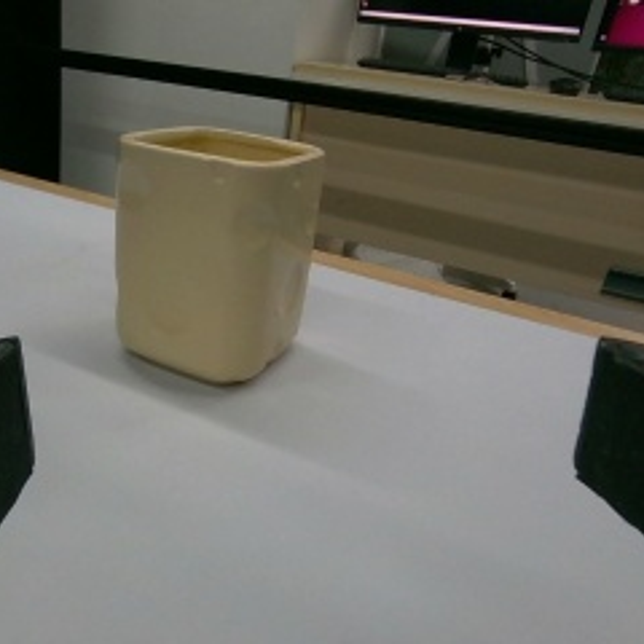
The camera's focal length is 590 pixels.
Q: Grasp planning: width of the cream square cup at <216, 269>, in metres?
A: 0.09 meters.
Q: How far off is the wooden desk at <546, 175> from the cream square cup at <216, 269>, in metres?
A: 1.27 meters.
Q: Distance of the cream square cup at <216, 269> from the lens, in metres?
A: 0.25 meters.
